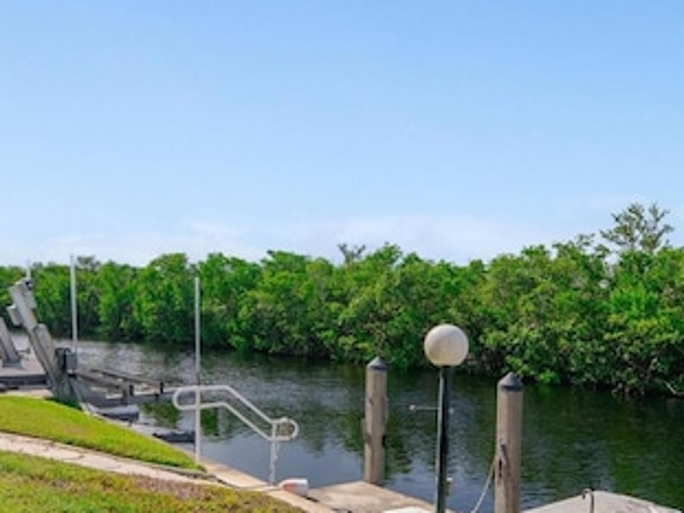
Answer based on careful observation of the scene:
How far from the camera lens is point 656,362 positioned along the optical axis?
28.0m

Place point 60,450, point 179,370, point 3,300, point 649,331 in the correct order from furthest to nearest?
1. point 3,300
2. point 179,370
3. point 649,331
4. point 60,450

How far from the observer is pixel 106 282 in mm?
57013

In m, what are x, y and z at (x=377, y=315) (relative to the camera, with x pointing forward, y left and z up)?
(37.92, -1.54, -2.71)

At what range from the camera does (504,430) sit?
32.0 ft

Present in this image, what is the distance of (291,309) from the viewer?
42.5 m

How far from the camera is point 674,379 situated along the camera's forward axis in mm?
28385

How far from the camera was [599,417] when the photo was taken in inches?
920

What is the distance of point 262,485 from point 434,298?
88.4 ft

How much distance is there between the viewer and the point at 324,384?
100.0 ft

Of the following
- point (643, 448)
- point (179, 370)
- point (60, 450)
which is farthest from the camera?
point (179, 370)

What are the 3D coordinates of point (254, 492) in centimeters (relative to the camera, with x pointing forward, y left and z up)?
(919, 98, -261)

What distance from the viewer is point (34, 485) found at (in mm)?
7233

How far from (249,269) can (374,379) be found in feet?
123

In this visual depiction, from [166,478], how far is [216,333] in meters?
39.1

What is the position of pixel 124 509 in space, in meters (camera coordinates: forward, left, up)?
(6.67, 1.77, -2.06)

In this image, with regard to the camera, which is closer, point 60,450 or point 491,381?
point 60,450

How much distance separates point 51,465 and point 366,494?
4.04 metres

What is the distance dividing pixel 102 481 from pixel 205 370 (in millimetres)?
28193

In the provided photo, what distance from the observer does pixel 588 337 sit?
3034 centimetres

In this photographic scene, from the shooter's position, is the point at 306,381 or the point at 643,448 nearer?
the point at 643,448

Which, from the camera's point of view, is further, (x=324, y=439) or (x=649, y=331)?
(x=649, y=331)

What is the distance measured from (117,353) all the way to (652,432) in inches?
1179
